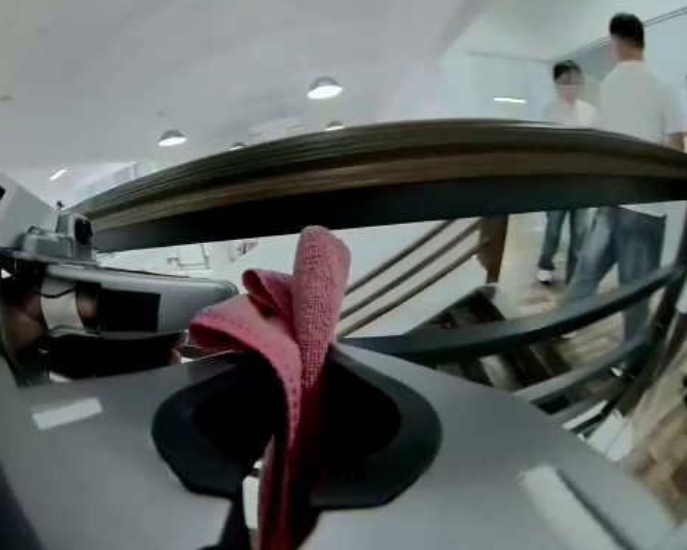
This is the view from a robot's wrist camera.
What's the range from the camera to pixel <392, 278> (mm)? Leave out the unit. 1672
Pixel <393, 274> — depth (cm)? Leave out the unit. 165.8
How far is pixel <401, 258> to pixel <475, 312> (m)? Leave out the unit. 0.694
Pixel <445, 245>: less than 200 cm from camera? yes
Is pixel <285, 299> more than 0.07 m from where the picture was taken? yes
